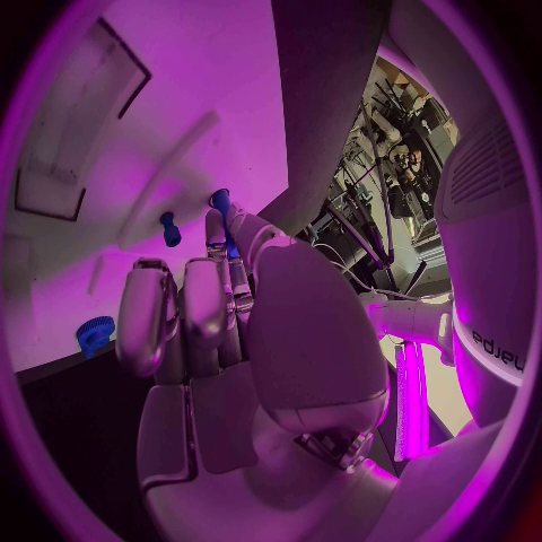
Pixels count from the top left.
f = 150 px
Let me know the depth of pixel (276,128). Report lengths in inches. 4
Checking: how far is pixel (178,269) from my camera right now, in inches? 8
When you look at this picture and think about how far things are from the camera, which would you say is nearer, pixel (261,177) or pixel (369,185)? pixel (261,177)
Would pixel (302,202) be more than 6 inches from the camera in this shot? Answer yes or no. Yes
